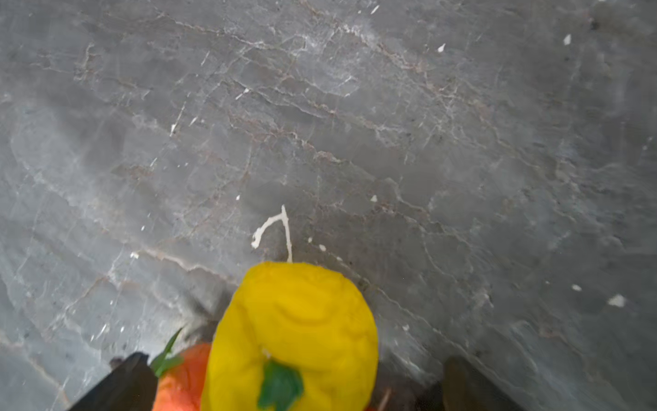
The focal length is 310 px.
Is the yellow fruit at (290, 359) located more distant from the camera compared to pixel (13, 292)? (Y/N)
N.
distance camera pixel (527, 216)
15.2 cm.
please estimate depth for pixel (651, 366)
14.7 cm.
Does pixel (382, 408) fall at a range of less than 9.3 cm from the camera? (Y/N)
N.
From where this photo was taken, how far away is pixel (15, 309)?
16.7 cm.
